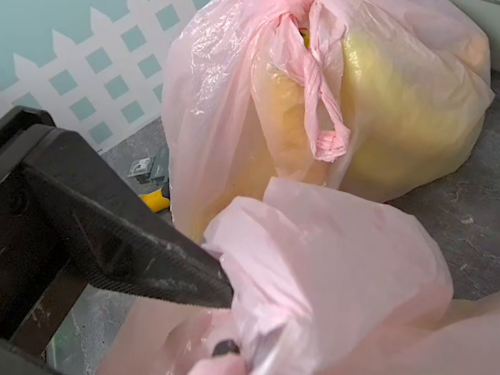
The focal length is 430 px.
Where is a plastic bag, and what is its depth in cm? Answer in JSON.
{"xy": [327, 72], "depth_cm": 28.0}
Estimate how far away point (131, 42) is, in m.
0.645
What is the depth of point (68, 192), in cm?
14.3
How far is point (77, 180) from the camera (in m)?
0.146
